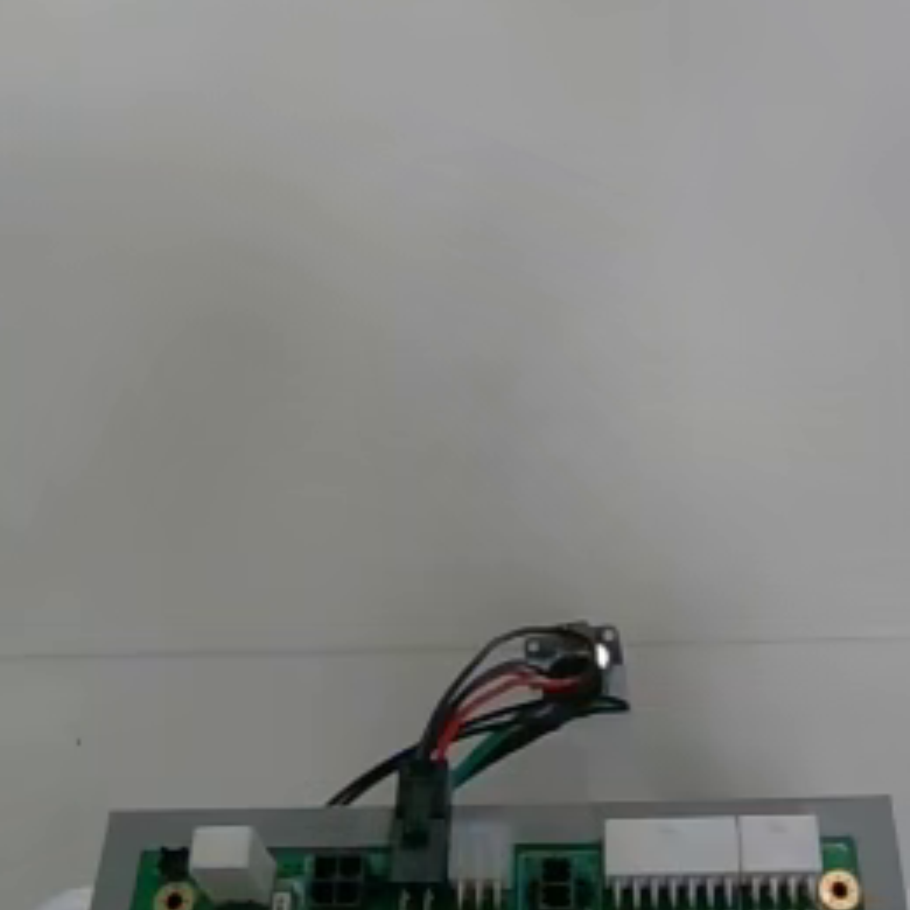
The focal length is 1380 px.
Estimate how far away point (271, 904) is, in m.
0.321
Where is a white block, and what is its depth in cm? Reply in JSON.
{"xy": [218, 862], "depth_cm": 30.8}
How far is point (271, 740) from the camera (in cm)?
51.3
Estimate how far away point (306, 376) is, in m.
0.636
